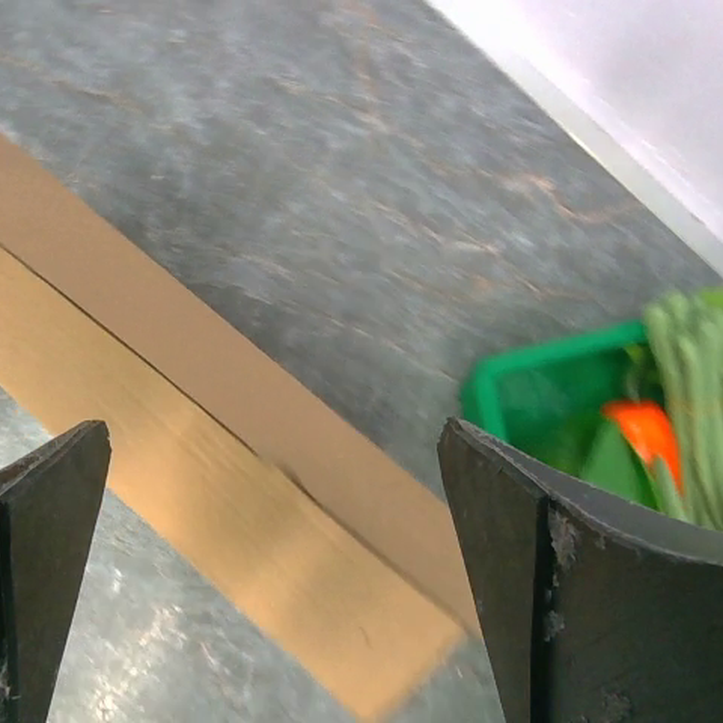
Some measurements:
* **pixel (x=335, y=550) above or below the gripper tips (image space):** below
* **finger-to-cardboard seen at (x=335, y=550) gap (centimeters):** 7.2
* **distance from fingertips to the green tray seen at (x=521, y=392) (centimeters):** 32.0
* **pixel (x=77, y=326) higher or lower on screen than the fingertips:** higher
